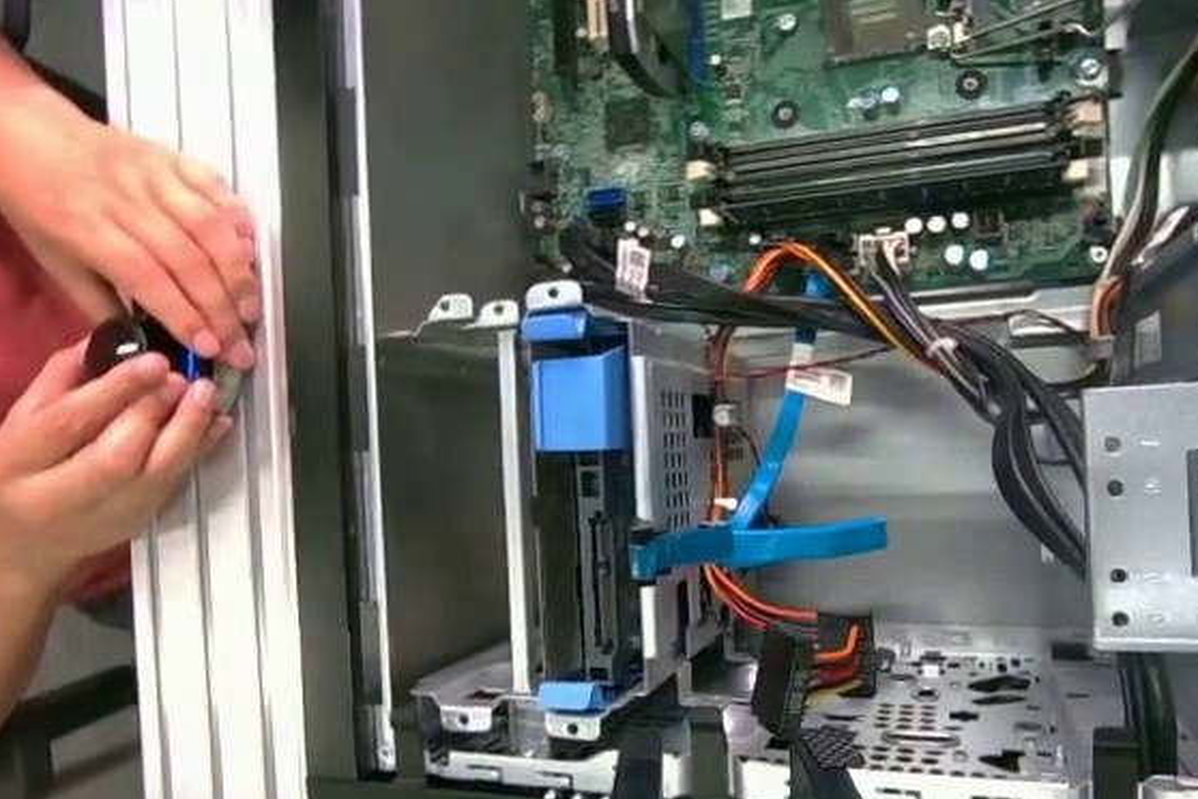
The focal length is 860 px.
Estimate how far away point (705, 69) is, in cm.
37.0
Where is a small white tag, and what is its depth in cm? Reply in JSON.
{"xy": [630, 258], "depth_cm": 30.9}
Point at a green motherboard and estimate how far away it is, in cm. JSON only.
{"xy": [894, 44], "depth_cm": 34.8}
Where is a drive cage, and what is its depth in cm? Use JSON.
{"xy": [512, 538], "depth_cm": 25.3}
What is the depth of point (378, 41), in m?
0.267
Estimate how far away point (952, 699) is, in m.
0.296
